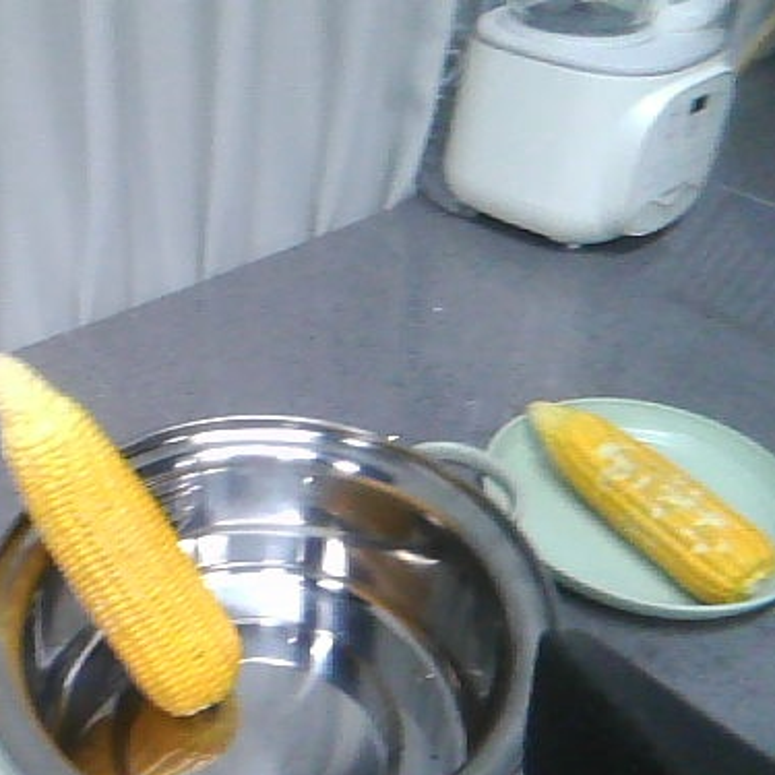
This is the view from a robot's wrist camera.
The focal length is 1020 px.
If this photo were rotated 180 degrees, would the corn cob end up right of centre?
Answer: no
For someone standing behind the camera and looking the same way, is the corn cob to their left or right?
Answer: right
